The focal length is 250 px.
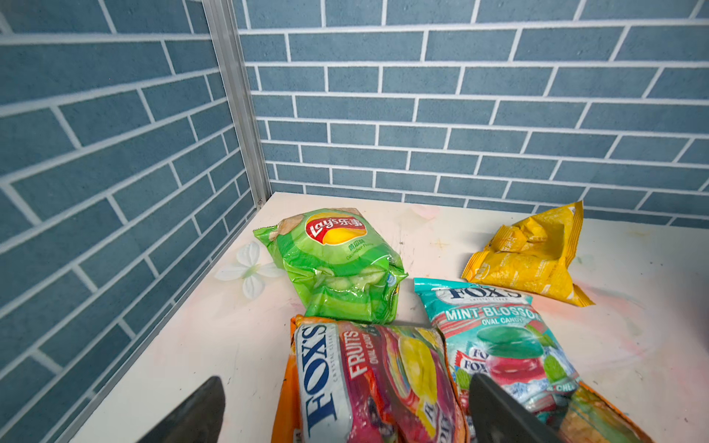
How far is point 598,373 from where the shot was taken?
0.789ft

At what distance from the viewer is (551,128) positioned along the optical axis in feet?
1.270

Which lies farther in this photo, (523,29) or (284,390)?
(523,29)

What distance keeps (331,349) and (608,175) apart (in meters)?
0.531

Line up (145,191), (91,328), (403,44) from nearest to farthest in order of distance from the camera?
(91,328), (145,191), (403,44)

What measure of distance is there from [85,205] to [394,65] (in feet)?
1.397

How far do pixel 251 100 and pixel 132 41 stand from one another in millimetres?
191

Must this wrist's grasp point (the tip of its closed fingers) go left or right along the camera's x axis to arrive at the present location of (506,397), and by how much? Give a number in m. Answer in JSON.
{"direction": "right", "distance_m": 0.051}

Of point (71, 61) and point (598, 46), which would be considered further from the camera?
point (598, 46)

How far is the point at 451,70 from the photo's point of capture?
14.70 inches

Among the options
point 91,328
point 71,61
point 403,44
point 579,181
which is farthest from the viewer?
point 579,181

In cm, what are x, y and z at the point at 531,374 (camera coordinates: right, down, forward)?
(14.6, 9.6, 19.3)

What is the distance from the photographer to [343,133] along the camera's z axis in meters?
0.458

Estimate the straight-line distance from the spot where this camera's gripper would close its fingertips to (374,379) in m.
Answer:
0.052

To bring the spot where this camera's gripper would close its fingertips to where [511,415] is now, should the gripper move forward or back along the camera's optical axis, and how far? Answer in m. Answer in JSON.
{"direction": "back", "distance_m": 0.025}

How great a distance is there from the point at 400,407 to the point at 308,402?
50 mm

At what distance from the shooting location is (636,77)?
13.29 inches

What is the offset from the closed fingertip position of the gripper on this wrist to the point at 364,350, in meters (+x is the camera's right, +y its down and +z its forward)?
(0.013, 0.013, 0.064)

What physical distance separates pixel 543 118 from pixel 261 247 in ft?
1.553

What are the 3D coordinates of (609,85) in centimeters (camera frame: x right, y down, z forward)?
(36.7, -20.5, 34.7)

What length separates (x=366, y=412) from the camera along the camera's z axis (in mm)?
126

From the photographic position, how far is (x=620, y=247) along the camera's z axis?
37.5cm

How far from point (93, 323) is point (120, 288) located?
0.136 ft

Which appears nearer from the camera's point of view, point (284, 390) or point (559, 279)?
point (284, 390)

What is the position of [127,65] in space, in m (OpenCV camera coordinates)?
(-0.243, -0.185, 0.278)

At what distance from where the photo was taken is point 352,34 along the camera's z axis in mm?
373

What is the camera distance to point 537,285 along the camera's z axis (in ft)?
0.934
